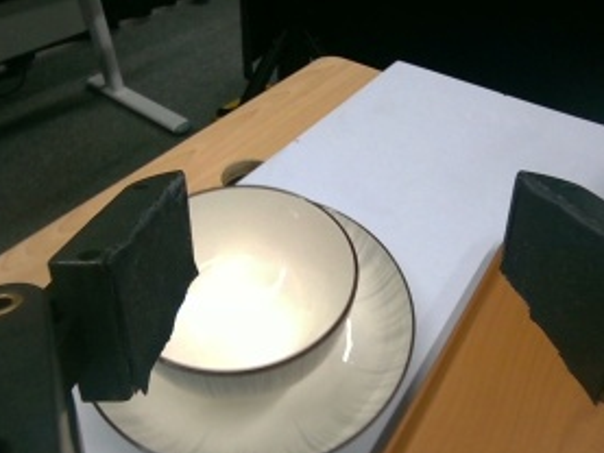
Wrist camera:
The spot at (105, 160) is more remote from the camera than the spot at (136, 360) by 4.6 feet.
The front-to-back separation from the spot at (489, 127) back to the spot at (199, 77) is 4.4 feet.
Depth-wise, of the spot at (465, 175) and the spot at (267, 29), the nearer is the spot at (465, 175).
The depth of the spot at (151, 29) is 6.9 feet.
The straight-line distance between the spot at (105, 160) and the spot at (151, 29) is 3.1 feet.
